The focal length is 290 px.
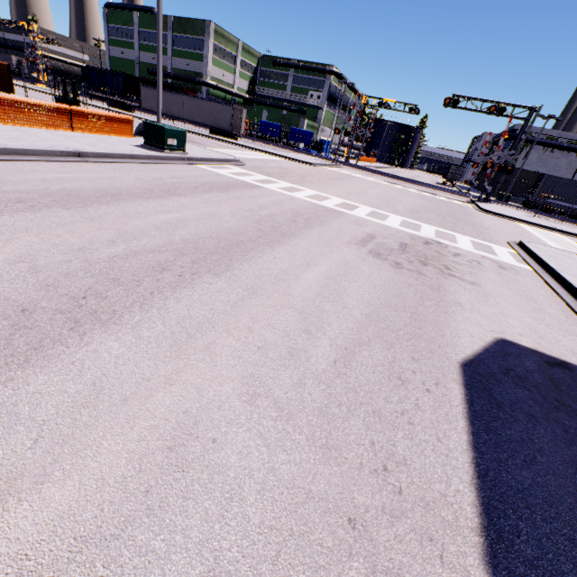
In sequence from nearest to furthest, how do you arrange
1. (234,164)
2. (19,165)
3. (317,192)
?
(19,165) → (317,192) → (234,164)

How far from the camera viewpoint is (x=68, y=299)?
343cm

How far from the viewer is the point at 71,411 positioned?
2275 millimetres

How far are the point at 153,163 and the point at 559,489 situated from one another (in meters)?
14.2

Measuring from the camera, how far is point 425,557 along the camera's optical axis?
1923mm

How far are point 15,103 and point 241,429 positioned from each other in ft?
51.8

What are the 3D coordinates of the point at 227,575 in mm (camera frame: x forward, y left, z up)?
(1646, 347, -1638)

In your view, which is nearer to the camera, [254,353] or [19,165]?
[254,353]

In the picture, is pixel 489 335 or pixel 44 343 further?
pixel 489 335

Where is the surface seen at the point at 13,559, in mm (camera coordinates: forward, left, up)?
(1526, 1457, -1433)

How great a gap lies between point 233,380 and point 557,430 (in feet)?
12.0

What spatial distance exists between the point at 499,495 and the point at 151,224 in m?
6.64

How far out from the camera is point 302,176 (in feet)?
63.0

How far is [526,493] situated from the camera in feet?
8.14

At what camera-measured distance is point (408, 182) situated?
34.5 metres

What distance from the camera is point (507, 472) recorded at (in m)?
2.62

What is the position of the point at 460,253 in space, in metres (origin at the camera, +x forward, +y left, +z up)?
(9.55, -5.68, 1.15)

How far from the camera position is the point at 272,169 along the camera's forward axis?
18.8 meters

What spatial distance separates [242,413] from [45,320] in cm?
236

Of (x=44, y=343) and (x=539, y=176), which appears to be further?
(x=539, y=176)

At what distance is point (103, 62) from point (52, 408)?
107966mm

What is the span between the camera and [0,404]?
2.21 meters

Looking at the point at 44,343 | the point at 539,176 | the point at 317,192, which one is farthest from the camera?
the point at 539,176
